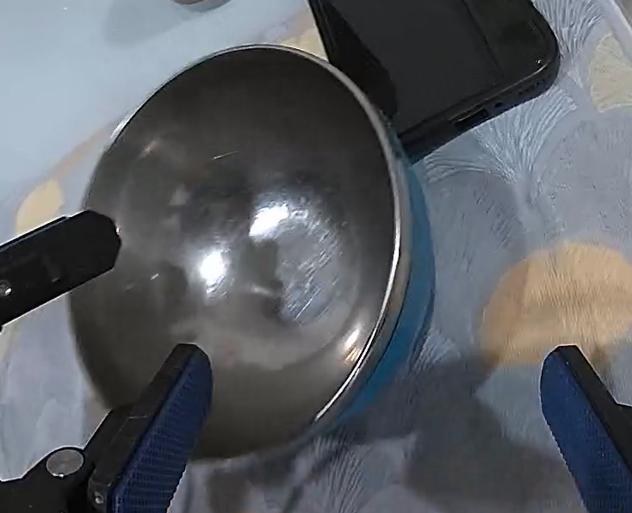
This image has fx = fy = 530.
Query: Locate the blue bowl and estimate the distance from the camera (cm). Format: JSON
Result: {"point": [271, 242], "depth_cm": 18}
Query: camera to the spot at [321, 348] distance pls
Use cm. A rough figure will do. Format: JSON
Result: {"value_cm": 17}
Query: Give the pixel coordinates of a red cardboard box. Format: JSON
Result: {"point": null}
